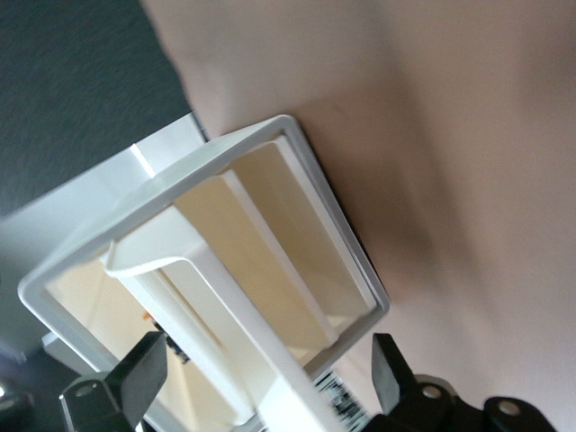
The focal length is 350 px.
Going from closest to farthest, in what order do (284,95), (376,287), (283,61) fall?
(283,61) < (284,95) < (376,287)

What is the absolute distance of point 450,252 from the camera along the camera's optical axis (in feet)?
0.906

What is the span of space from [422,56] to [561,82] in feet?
0.231

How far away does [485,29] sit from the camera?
0.509 ft

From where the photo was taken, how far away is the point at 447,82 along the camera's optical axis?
0.187m

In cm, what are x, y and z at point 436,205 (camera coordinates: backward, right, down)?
(-25.6, 10.8, -1.0)

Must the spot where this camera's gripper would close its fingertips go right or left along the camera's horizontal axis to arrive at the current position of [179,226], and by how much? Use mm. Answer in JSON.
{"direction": "left", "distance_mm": 76}

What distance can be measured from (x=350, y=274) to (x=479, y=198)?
23.1cm

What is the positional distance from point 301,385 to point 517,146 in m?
0.210

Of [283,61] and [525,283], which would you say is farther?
[283,61]

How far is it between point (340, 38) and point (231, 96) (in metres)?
0.281

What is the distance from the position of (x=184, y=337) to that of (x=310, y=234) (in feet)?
0.661

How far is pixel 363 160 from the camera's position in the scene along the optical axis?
30.4 cm

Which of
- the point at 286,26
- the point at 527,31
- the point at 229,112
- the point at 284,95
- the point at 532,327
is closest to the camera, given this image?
the point at 527,31

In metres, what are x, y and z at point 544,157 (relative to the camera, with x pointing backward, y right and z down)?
(-0.167, 0.122, -0.030)

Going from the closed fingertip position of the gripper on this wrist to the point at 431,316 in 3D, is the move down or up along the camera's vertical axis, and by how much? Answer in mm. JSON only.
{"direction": "down", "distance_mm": 41}

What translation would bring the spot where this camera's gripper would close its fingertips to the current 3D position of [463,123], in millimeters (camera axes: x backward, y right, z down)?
(-30, 107, -116)

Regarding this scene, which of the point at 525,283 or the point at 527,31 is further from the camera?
the point at 525,283

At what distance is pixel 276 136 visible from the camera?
0.363 m

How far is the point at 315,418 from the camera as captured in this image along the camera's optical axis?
0.853 ft

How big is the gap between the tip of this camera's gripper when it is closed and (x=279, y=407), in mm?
200

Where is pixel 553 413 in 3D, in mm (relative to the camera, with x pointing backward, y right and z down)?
(-290, 219, 162)

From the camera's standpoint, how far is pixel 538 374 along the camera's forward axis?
0.274 m

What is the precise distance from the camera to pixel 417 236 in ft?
0.998

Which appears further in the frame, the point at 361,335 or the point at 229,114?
the point at 229,114

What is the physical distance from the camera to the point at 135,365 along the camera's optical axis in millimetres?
120

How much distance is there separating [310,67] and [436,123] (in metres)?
0.127
